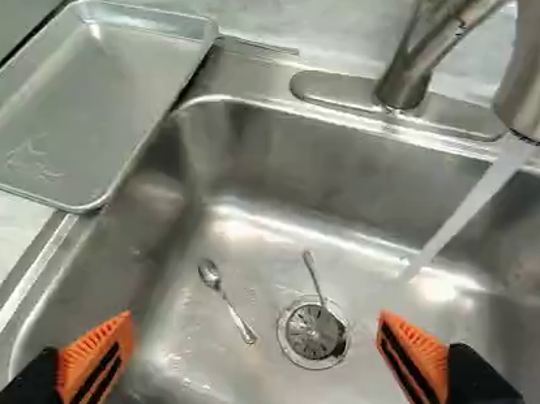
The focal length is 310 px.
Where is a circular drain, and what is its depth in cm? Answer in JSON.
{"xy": [312, 332], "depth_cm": 48.0}
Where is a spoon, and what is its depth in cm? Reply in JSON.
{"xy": [208, 270], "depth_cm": 50.2}
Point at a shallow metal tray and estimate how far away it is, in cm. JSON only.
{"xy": [54, 129], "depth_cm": 36.9}
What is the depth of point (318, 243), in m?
0.519
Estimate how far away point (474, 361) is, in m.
0.123
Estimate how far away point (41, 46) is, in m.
0.410
